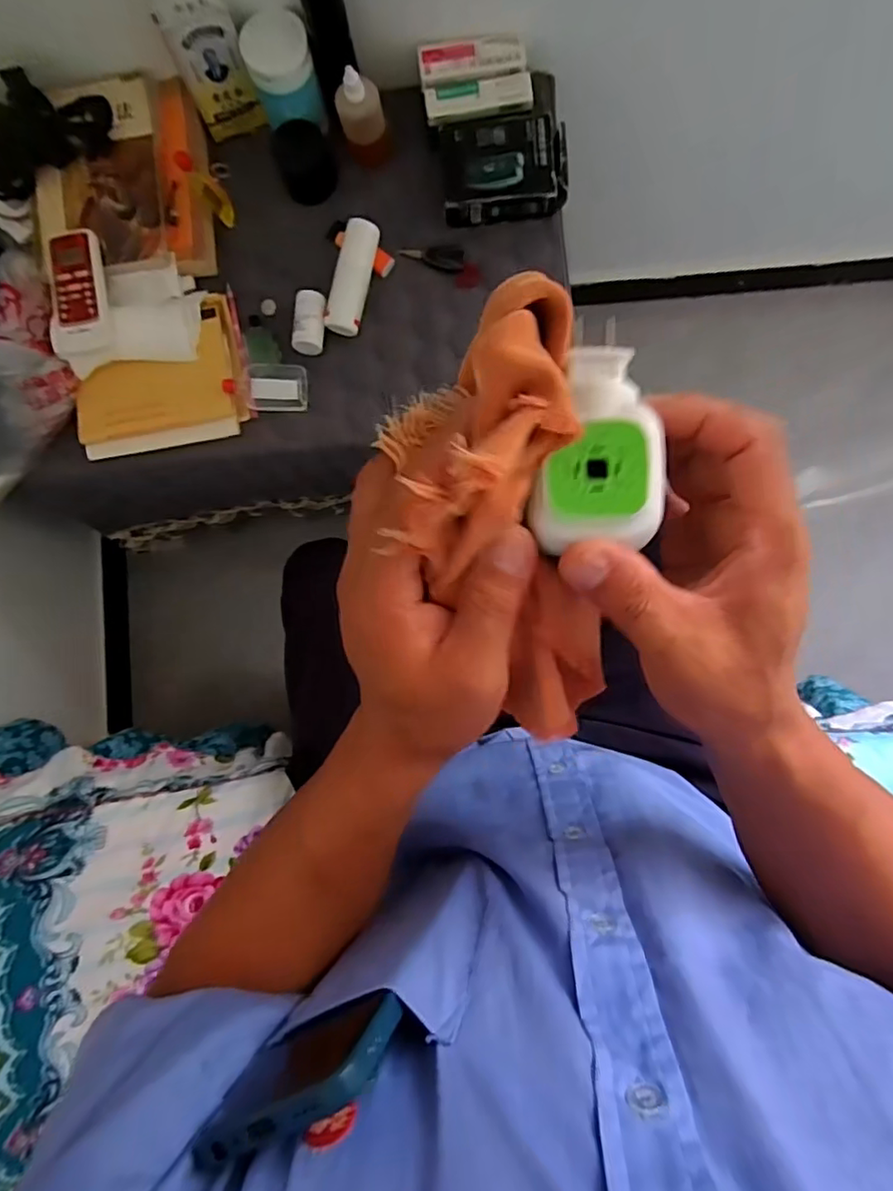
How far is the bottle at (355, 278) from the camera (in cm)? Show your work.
Edge pixels: (365, 219), (338, 335)
Real size ≈ 13.3 cm
Size in pixels = sqrt((365 - 338)^2 + (335 - 219)^2) = 119 px
Focal length ≈ 580 px
Distance from the camera = focal length * real size / size in pixels = 580 * 13.3 / 119 = 64.8 cm
